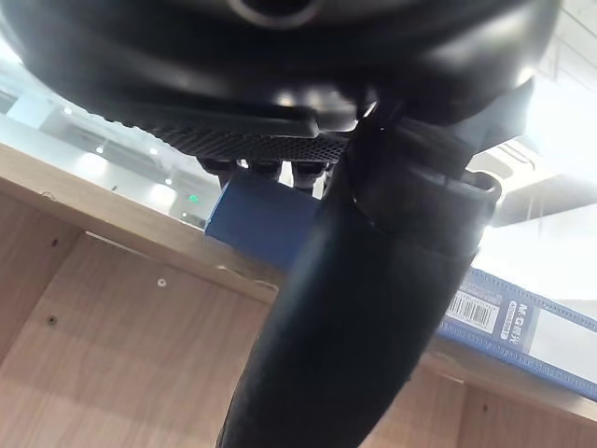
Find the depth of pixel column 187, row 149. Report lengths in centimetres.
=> 7.4 cm
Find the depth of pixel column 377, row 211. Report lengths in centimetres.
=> 5.3 cm
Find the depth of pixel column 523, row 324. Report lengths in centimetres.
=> 15.6 cm
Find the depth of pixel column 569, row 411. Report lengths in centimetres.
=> 19.2 cm
